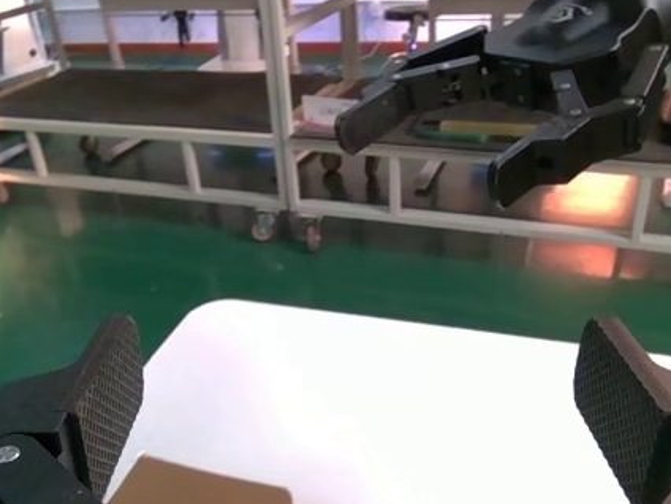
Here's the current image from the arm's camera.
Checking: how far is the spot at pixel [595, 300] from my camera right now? 205.6 cm
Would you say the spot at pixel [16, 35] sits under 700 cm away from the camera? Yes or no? Yes
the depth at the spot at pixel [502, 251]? 231.9 cm
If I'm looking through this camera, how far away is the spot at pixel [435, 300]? 209.6 cm
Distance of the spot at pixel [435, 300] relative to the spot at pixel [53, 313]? 120.0 cm
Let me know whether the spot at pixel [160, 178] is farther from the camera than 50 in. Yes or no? Yes
